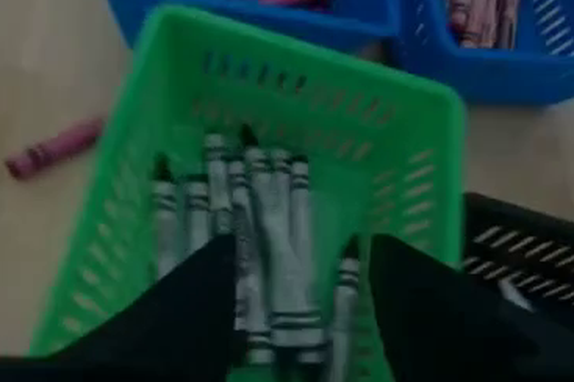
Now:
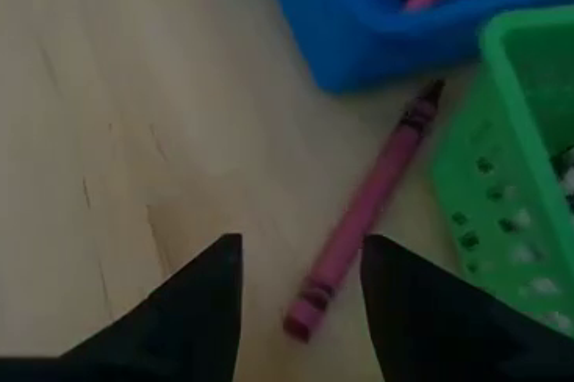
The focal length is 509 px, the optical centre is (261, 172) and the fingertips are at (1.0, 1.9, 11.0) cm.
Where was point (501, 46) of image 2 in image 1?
[153, 19]
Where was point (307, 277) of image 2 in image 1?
[40, 145]
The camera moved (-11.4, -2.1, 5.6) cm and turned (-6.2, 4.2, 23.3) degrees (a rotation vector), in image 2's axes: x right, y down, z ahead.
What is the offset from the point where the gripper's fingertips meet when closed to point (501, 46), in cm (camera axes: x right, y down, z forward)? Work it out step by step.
Same point in image 1: (153, 19)
Lens distortion: small
Corrected for the turn = (153, 19) rotated by (6.2, -4.2, -23.3) degrees = (43, 21)
Parallax in x = 43 - 501 = -458 px
Pixels from centre = 43 - 261 = -218 px
Depth = (focal length * move right - pixels from centre * move ahead) / parallax = (509 * (-11.4) - (-218) * 5.6) / (-458) = (-5802.6 - (-1220.8)) / (-458) = -4581.8 / (-458) = 10.0 cm
Right of the camera = (x - centre x) * depth / focal length = (501 - 261) * 10.0 / 509 = 4.7 cm
Down from the camera = (y - centre y) * depth / focal length = (46 - 172) * 10.0 / 509 = -2.5 cm
From the fingertips = (right, down, depth) - fingertips = (4.7, -2.5, 10.0) - (1.0, 1.9, 11.0) = (3.7, -4.4, -1.0) cm
Would the fingertips close on that exact spot? no
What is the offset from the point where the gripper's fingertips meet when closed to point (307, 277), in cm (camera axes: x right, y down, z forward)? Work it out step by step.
Same point in image 1: (40, 145)
Lens distortion: small
Corrected for the turn = (40, 145) rotated by (6.2, -4.2, -23.3) degrees = (-9, 190)
Parallax in x = -9 - 307 = -316 px
Pixels from centre = -9 - 261 = -270 px
Depth = (focal length * move right - pixels from centre * move ahead) / parallax = (509 * (-11.4) - (-270) * 5.6) / (-316) = (-5802.6 - (-1512)) / (-316) = -4290.6 / (-316) = 13.6 cm
Right of the camera = (x - centre x) * depth / focal length = (307 - 261) * 13.6 / 509 = 1.2 cm
Down from the camera = (y - centre y) * depth / focal length = (277 - 172) * 13.6 / 509 = 2.8 cm
From the fingertips = (right, down, depth) - fingertips = (1.2, 2.8, 13.6) - (1.0, 1.9, 11.0) = (0.2, 0.9, 2.6) cm
Would the fingertips close on that exact spot? no
